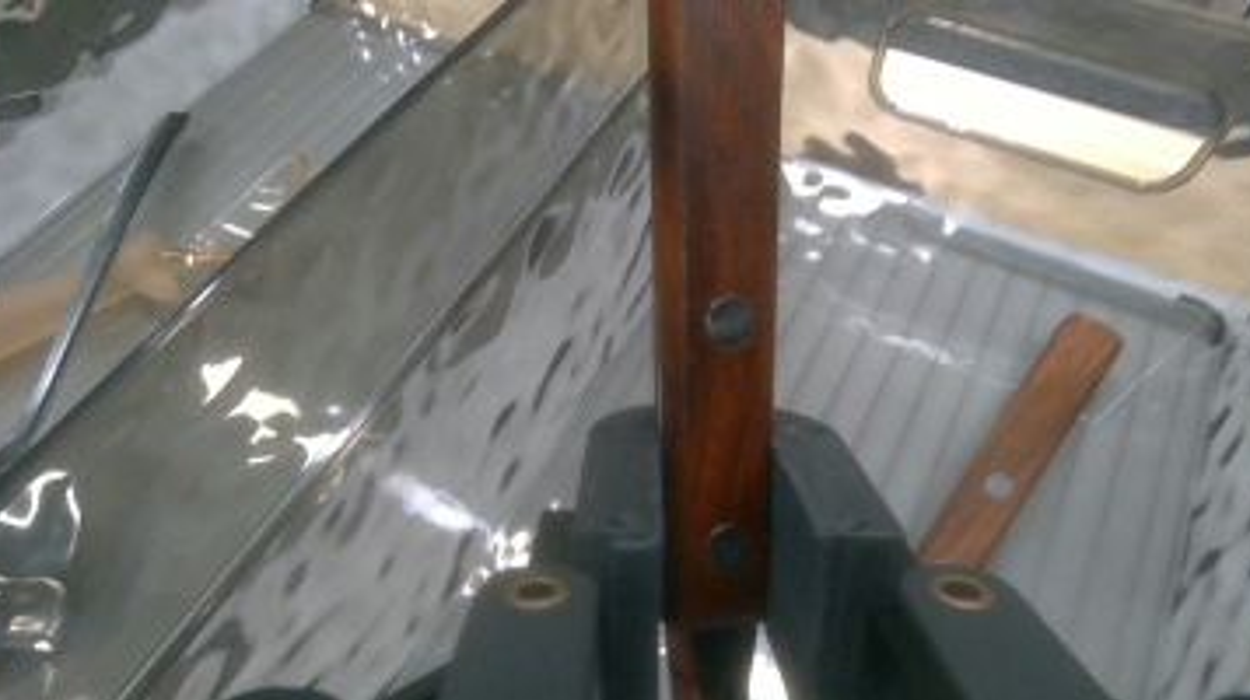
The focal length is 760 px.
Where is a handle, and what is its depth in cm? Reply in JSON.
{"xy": [1059, 383], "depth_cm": 19.1}
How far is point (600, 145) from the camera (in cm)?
23.8
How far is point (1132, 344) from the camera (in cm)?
21.4
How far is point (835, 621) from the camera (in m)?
0.07
